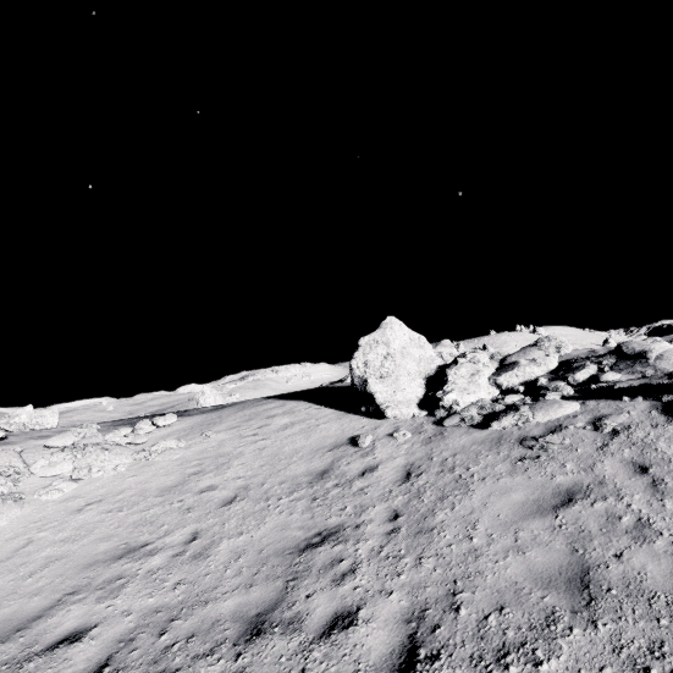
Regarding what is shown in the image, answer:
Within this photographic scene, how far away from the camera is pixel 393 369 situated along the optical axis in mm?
13299

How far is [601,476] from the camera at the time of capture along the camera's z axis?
648cm

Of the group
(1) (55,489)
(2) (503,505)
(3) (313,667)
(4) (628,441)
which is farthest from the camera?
(1) (55,489)

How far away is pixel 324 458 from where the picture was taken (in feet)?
33.8

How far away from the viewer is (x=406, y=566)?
19.0 ft

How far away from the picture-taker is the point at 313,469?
9815 mm

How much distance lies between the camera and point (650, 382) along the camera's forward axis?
9269 millimetres

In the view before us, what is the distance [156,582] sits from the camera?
265 inches

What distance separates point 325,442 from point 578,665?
8057mm

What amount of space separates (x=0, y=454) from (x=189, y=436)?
5749 mm

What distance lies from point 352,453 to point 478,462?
11.0ft

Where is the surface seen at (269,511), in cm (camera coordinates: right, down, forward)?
(-144, 377, 830)

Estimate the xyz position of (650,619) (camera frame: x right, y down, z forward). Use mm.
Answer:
(3228, 2932, 3980)

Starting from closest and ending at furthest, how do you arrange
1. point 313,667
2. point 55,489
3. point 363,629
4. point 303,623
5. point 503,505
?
point 313,667
point 363,629
point 303,623
point 503,505
point 55,489

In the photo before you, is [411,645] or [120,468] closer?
[411,645]

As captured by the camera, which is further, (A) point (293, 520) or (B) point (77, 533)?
(B) point (77, 533)

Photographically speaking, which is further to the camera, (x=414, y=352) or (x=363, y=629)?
(x=414, y=352)

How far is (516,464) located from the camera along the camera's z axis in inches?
298

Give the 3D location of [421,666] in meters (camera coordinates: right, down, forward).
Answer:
(0.92, 3.58, 4.17)

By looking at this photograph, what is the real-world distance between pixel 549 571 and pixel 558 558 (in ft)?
0.89

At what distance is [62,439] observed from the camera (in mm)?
14254

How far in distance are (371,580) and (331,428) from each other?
6.81 metres

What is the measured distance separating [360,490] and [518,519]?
325cm
